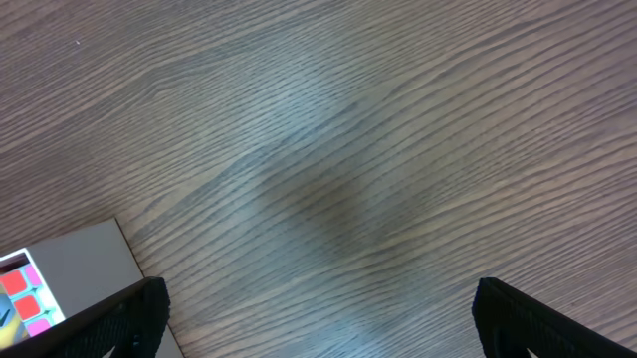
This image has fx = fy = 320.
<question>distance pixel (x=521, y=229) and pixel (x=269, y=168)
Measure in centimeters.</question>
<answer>Roughly 23.5 centimeters.</answer>
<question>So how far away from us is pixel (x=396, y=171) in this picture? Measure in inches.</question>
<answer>Roughly 11.3 inches.</answer>
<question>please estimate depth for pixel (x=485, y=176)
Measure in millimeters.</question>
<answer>Roughly 289 millimeters.</answer>
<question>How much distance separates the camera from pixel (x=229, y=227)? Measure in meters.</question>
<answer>Roughly 0.288 meters.</answer>
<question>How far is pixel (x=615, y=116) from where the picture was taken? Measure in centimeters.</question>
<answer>Roughly 28.8 centimeters.</answer>
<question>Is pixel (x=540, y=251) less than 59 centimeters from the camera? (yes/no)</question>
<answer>Yes.</answer>
